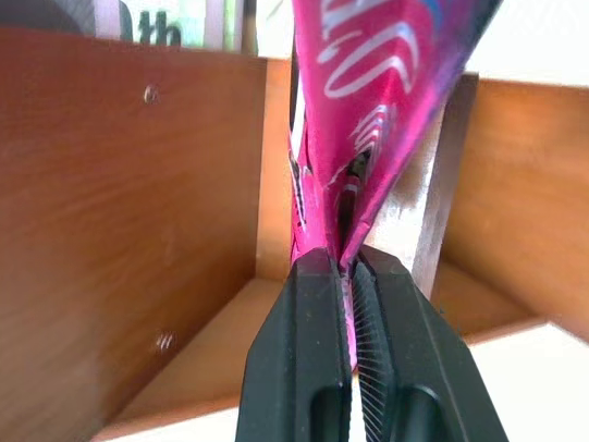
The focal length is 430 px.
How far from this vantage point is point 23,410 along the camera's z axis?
16.8 centimetres

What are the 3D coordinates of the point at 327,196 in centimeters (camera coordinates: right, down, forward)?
(0.7, -0.5, 8.5)

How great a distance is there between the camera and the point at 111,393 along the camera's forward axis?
21.7 cm

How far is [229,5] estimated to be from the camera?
0.27m

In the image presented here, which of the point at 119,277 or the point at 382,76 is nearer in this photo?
the point at 382,76

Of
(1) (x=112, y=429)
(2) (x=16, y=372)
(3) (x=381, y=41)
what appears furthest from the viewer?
(1) (x=112, y=429)

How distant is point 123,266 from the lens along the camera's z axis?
8.31 inches

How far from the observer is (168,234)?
0.798 ft

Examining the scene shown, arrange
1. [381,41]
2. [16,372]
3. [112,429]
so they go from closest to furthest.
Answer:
[381,41] < [16,372] < [112,429]

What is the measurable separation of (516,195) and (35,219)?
0.31m

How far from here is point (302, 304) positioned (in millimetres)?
71

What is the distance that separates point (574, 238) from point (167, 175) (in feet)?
0.86

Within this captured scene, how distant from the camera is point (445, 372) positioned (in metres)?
0.06

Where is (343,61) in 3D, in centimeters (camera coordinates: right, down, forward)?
(0.8, -2.4, 6.6)

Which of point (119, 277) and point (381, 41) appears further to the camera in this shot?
point (119, 277)

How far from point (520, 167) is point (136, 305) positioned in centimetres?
27.7

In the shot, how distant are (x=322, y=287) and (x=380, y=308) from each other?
0.01 m

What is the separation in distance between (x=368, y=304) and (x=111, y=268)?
0.534ft

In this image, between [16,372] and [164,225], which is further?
[164,225]

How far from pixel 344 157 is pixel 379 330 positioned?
0.03m

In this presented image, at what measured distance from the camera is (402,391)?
6.0cm

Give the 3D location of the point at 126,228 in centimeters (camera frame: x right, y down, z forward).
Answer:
(-8.2, 0.4, 20.9)

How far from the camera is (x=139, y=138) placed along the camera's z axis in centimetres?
20.6
